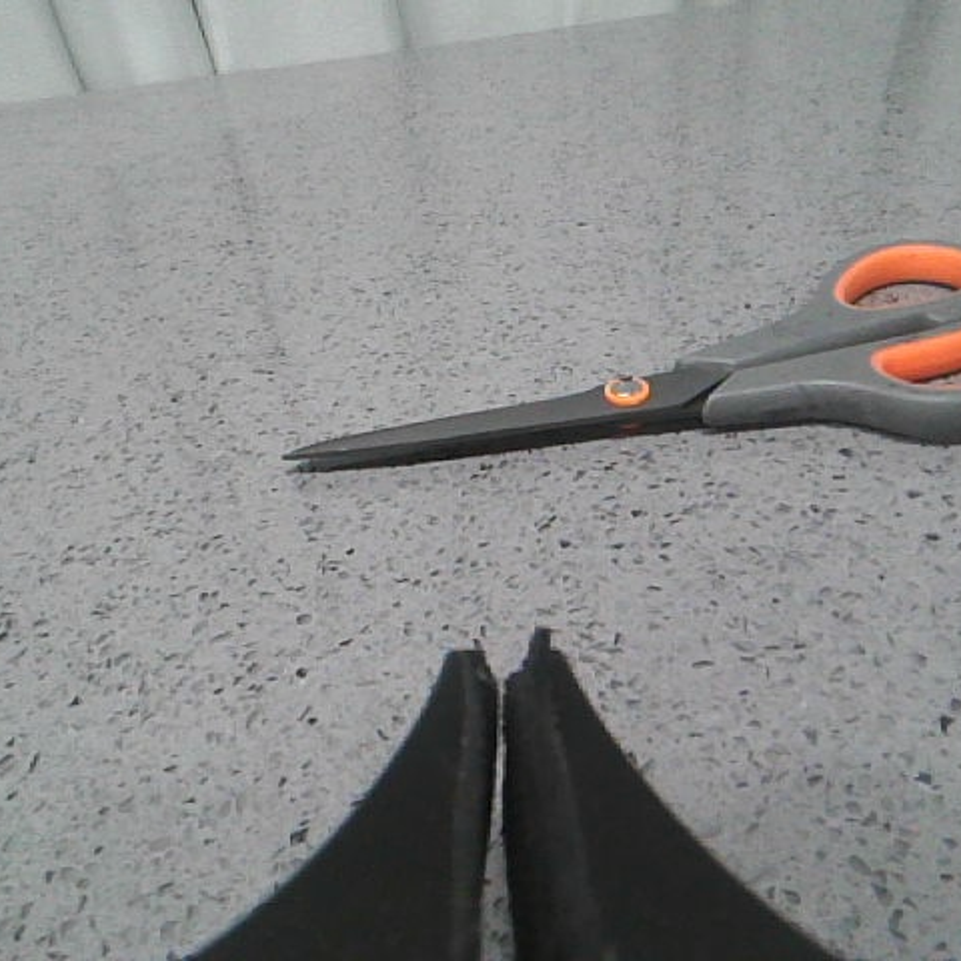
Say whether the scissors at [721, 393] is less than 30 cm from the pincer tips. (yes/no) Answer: yes
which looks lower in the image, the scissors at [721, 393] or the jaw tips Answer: the jaw tips
